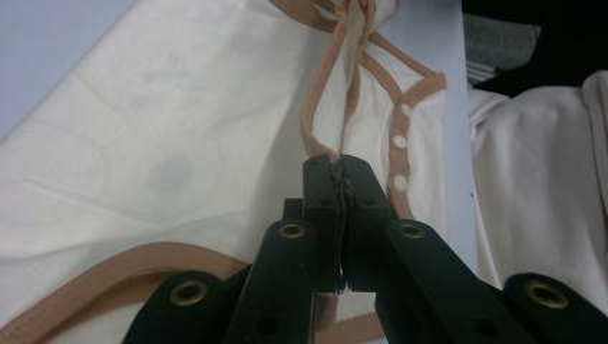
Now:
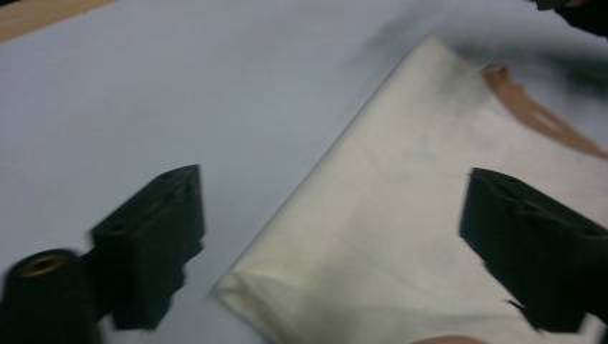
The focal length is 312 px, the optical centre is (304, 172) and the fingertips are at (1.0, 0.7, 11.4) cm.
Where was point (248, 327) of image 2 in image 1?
out of view
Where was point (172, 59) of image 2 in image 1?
out of view
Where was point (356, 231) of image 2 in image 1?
[66, 174]
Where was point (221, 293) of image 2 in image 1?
out of view
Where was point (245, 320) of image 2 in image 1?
out of view
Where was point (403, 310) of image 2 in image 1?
[118, 239]
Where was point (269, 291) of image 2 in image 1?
out of view
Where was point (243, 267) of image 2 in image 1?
out of view
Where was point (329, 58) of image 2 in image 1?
out of view
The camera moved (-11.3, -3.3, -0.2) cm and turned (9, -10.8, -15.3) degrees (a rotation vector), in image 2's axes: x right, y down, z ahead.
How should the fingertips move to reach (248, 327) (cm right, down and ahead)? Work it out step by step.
In image 1: out of view, so can't triangulate
Estimated depth ≈ 13.7 cm
Right of the camera = (x - centre x) * depth / focal length = (248 - 304) * 13.7 / 312 = -2.5 cm
Down from the camera = (y - centre y) * depth / focal length = (327 - 172) * 13.7 / 312 = 6.8 cm
From the fingertips = (right, down, depth) - fingertips = (-2.5, 6.8, 13.7) - (1.0, 0.7, 11.4) = (-3.5, 6.1, 2.3) cm
Would closing now pinch that exact spot? no
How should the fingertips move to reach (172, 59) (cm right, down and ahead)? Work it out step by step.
In image 1: out of view, so can't triangulate
Estimated depth ≈ 24.8 cm
Right of the camera = (x - centre x) * depth / focal length = (172 - 304) * 24.8 / 312 = -10.5 cm
Down from the camera = (y - centre y) * depth / focal length = (59 - 172) * 24.8 / 312 = -9.0 cm
From the fingertips = (right, down, depth) - fingertips = (-10.5, -9.0, 24.8) - (1.0, 0.7, 11.4) = (-11.5, -9.7, 13.4) cm
Would closing now pinch that exact spot? no
